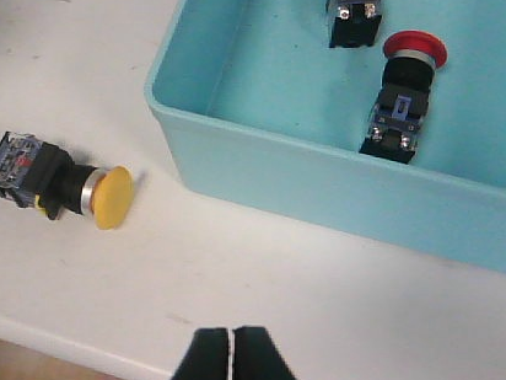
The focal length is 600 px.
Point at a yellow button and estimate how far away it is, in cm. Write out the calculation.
Pixel: (113, 193)
Opposite edges: (112, 170), (112, 228)
Size in pixels = 228 − 170 = 58 px
Physical size ≈ 3.6 cm
Distance = focal length × physical size ÷ size in pixels = 600 × 3.6 ÷ 58 = 37.2 cm
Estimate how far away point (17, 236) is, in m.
0.375
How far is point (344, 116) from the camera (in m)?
0.407
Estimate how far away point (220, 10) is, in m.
0.385
